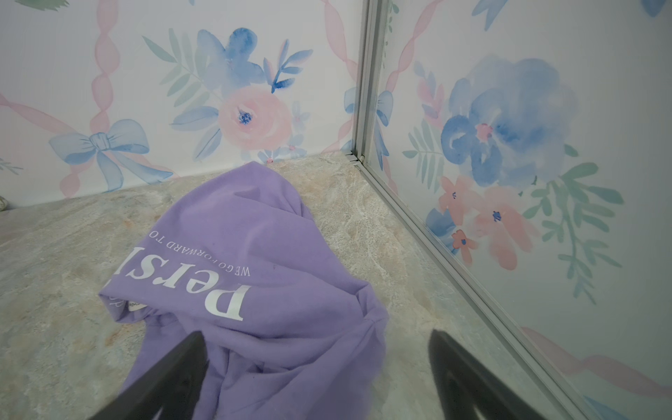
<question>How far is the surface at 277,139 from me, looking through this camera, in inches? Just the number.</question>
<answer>20.4</answer>
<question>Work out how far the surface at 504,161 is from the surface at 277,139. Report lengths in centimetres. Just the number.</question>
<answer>40.5</answer>
